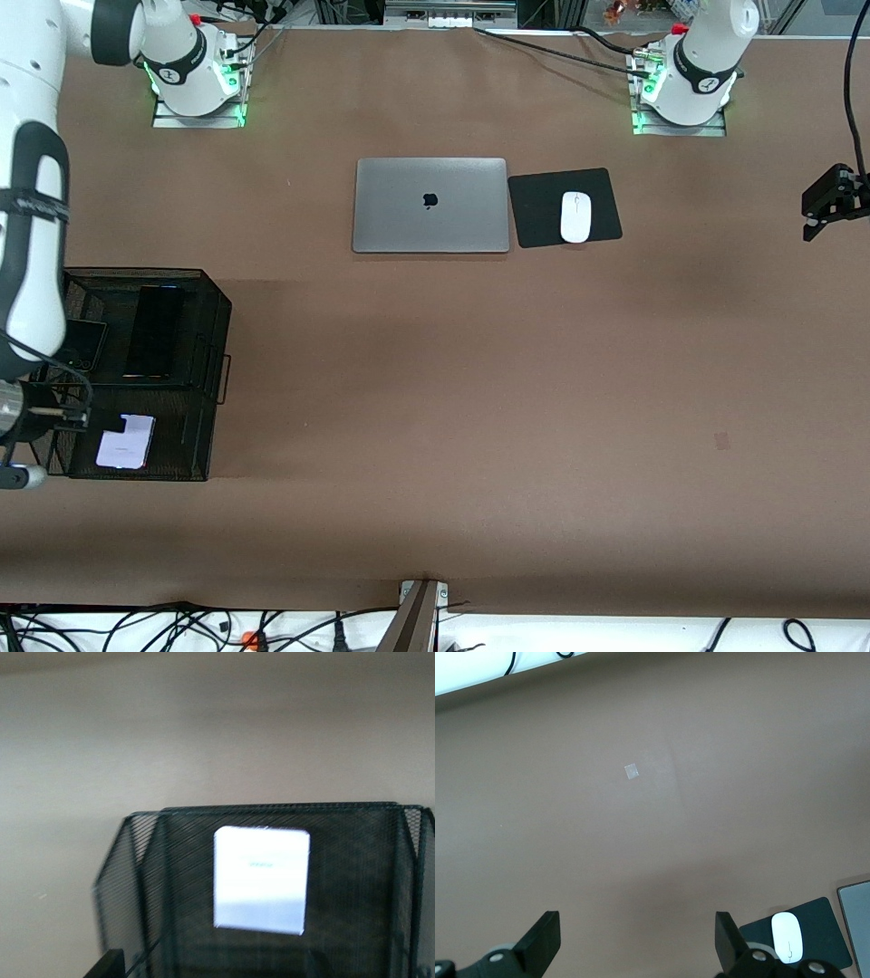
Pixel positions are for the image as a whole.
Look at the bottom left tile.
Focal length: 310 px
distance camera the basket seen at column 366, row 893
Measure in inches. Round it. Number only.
13
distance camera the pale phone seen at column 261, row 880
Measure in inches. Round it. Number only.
10
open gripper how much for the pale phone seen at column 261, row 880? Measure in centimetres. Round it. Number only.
7
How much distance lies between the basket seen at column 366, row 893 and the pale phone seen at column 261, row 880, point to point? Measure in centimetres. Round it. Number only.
14
